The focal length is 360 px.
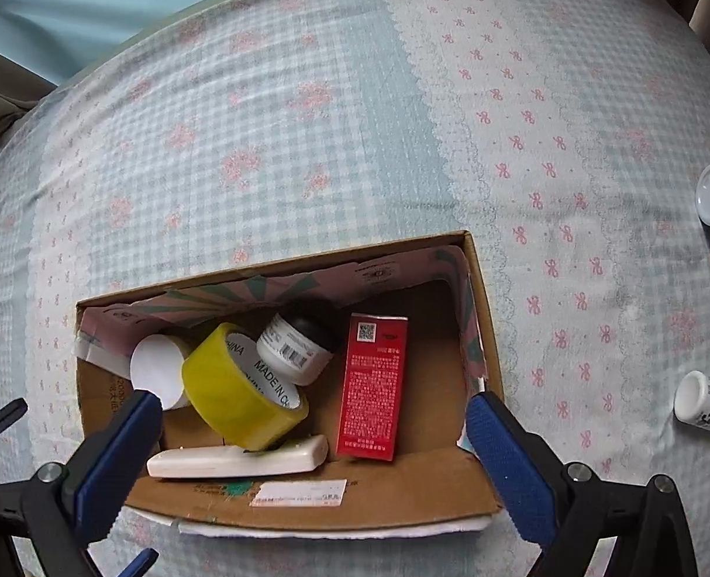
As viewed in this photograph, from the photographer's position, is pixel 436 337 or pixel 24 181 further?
pixel 24 181

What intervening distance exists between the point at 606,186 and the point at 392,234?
0.21m

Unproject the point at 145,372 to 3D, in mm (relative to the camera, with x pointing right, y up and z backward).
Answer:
(-169, -70, -251)

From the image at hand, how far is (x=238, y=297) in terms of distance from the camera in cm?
23.8

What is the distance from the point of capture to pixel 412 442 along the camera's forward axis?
0.25 m

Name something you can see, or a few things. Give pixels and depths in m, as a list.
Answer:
- checked bedspread (312, 127): 0.311 m
- red carton (374, 390): 0.236 m
- open cardboard box (429, 490): 0.181 m
- barcode jar (295, 352): 0.233 m
- white-lidded jar (157, 370): 0.249 m
- yellow tape roll (236, 390): 0.212 m

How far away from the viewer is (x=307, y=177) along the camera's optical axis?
0.994 ft

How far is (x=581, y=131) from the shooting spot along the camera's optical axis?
27.3 centimetres

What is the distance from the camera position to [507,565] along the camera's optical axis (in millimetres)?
221

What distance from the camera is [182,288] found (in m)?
0.21

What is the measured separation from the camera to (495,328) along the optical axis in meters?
0.26

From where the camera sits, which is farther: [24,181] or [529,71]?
[24,181]

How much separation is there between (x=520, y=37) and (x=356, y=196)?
279mm

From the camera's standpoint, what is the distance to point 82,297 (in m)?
0.32

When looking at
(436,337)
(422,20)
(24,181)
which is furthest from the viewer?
(24,181)

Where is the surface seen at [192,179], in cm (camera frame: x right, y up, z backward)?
(-16.1, 11.1, -32.2)

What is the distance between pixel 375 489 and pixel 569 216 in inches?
10.25

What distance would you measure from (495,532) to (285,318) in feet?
0.81
